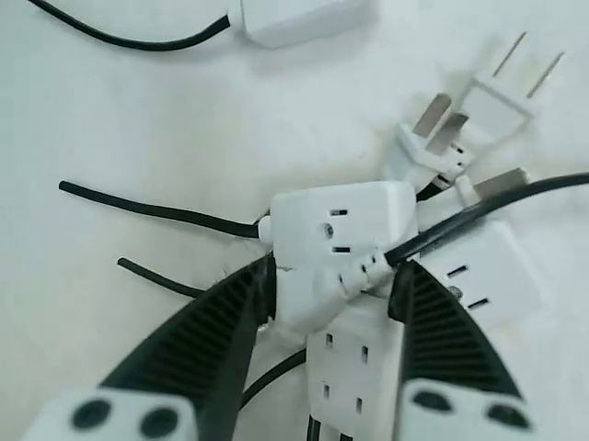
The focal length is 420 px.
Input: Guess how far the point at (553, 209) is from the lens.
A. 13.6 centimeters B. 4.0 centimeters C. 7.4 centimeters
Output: A
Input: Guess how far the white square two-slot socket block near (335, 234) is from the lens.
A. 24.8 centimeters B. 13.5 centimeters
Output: B
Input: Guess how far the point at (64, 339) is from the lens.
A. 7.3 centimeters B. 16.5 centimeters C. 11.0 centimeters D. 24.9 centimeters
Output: D
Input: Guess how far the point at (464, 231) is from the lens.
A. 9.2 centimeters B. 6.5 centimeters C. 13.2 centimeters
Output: C
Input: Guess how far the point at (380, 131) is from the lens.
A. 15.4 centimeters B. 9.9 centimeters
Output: A
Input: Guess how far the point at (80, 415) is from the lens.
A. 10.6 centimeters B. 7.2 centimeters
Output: B
